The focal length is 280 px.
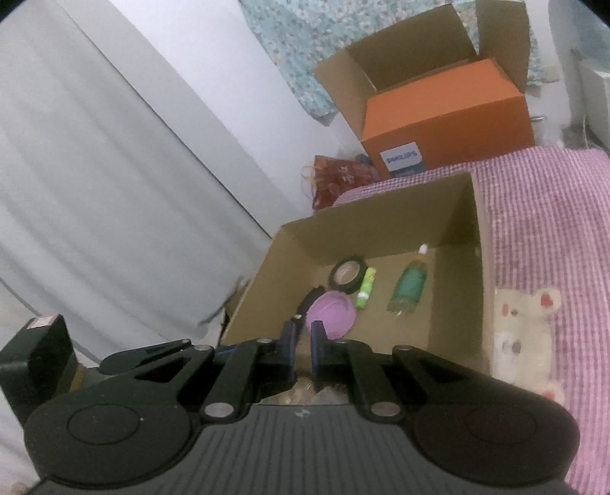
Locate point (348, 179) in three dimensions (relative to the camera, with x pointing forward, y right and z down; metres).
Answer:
(1.140, 0.185, -0.330)

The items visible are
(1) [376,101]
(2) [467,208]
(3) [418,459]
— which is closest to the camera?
(3) [418,459]

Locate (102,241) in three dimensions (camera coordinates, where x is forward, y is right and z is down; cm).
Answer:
(94.2, -81.3, -7.1)

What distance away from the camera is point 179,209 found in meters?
1.199

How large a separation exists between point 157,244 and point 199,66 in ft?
2.552

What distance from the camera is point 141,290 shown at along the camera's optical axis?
105.7 cm

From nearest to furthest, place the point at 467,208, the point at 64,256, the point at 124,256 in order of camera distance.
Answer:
the point at 467,208
the point at 64,256
the point at 124,256

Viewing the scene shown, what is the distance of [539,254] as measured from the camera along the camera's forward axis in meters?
0.267

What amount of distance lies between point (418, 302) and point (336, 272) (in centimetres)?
15.4

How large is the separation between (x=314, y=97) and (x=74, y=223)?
4.237ft

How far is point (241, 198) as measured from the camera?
1.330m

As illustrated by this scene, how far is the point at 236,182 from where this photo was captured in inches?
48.84

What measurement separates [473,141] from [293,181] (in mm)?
838

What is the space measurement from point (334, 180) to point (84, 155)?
1082mm

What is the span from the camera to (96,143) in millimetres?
900

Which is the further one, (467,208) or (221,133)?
(221,133)

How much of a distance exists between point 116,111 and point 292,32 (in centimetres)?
90.6

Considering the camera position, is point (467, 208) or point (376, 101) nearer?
point (467, 208)

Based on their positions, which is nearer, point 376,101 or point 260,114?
point 376,101

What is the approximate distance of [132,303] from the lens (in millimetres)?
1017

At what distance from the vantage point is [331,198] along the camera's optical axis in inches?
44.12

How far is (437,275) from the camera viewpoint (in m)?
0.356

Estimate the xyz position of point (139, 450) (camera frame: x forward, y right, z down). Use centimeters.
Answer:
(3.7, -3.0, 3.5)
